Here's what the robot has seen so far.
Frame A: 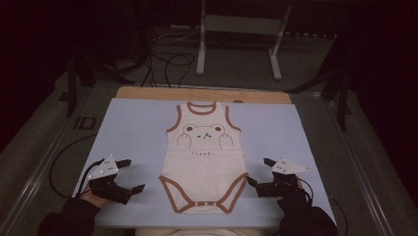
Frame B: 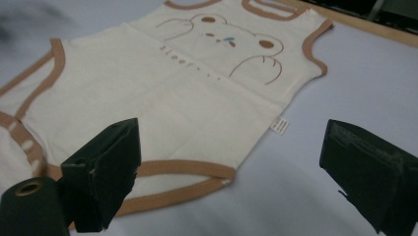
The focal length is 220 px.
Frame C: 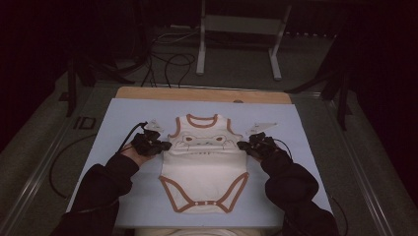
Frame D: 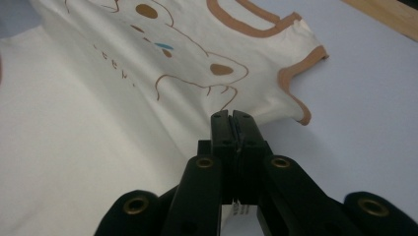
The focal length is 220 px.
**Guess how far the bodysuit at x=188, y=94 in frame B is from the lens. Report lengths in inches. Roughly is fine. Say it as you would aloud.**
nine inches

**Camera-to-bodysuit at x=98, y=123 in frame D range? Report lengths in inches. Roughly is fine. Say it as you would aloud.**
seven inches

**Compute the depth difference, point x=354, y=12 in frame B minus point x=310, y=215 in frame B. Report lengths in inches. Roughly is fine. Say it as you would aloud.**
sixty-six inches

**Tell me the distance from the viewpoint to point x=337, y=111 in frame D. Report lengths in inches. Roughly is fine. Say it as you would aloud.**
eight inches

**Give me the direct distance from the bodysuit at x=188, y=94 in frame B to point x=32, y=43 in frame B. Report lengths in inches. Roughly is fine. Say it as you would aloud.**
ten inches

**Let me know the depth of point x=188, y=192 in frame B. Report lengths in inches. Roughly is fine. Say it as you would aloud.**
six inches

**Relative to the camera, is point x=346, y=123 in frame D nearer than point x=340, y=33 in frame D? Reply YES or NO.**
YES

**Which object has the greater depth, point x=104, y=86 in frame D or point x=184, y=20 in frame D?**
point x=184, y=20 in frame D

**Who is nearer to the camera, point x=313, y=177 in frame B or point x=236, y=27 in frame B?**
point x=313, y=177 in frame B

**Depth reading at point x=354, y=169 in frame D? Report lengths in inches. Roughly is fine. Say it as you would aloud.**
seven inches

